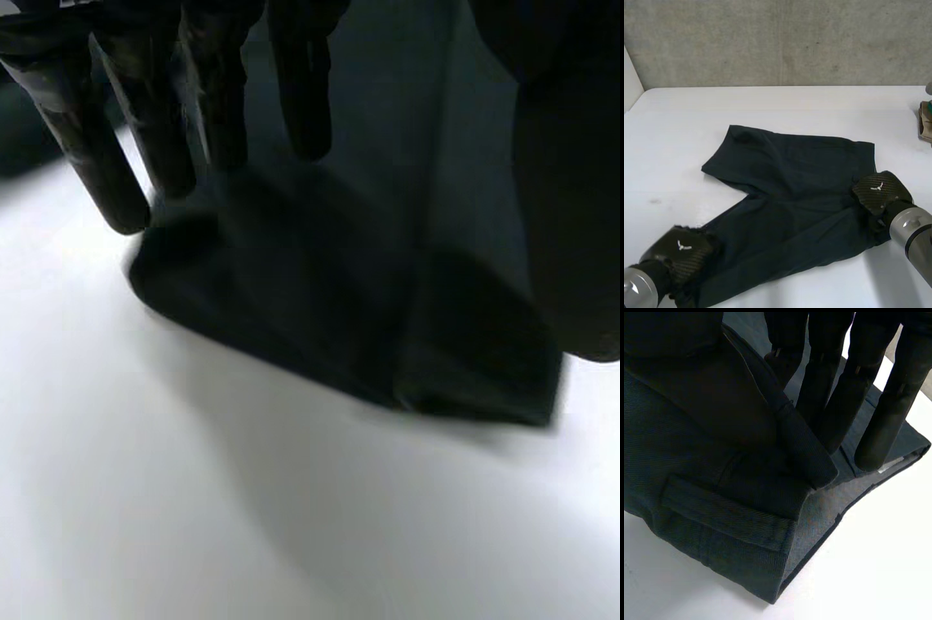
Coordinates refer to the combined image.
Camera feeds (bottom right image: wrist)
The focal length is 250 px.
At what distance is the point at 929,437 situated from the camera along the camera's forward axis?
16.31 inches

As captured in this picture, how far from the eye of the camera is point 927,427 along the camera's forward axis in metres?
0.45

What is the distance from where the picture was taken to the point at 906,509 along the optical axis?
25.3cm

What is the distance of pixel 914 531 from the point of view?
239mm

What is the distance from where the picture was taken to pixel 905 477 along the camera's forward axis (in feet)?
0.94

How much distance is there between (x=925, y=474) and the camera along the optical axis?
320 millimetres

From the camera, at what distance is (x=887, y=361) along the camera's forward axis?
626mm

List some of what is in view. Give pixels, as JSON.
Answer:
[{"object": "thick waistband", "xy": [737, 549]}]
